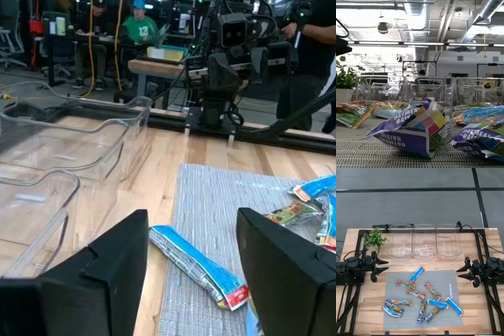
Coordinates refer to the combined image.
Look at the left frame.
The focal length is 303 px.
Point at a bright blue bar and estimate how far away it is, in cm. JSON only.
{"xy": [199, 266], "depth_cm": 30.1}
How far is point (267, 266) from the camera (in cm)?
8.0
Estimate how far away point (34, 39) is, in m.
4.48
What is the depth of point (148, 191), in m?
0.47
